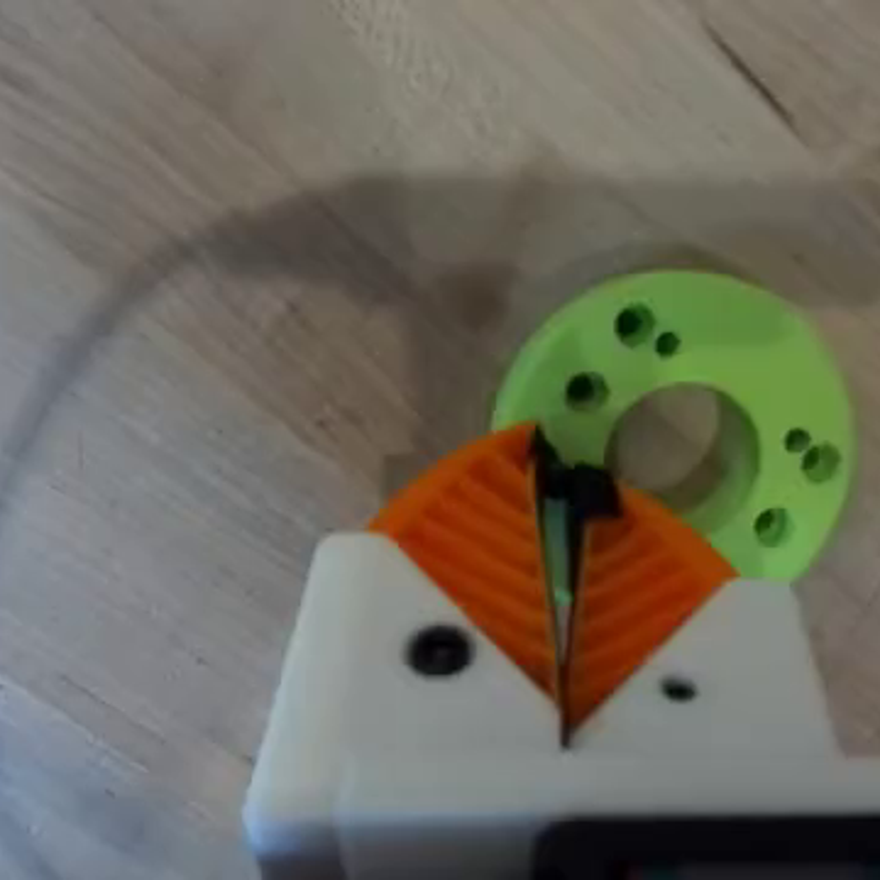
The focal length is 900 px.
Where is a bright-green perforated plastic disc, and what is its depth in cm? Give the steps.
Pixel: (668, 328)
Opposite edges: (556, 314), (846, 487)
Size in the image = sqrt((846 - 556)**2 + (487 - 314)**2) = 338 px
Physical size ~ 8.2 cm
Depth = focal length * physical size / size in the image = 900 * 8.2 / 338 = 21.8 cm
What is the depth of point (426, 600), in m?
0.153
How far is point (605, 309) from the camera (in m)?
0.216
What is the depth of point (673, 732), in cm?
12.9
